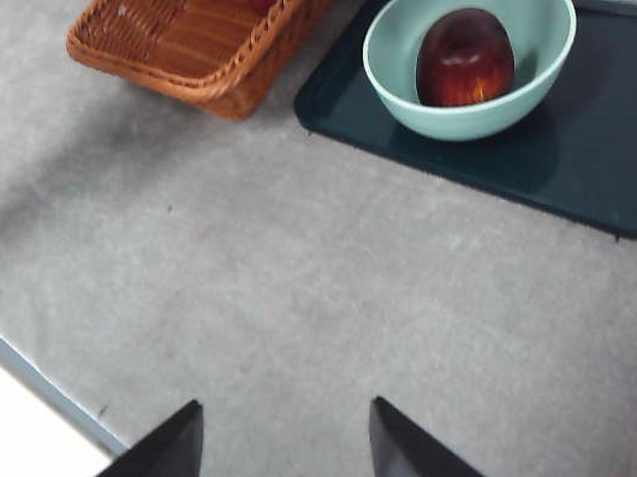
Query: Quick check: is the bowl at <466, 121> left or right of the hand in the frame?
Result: right
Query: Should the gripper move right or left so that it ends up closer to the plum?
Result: right
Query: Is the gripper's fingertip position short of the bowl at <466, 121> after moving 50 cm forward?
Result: no
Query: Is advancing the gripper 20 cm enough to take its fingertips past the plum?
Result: no
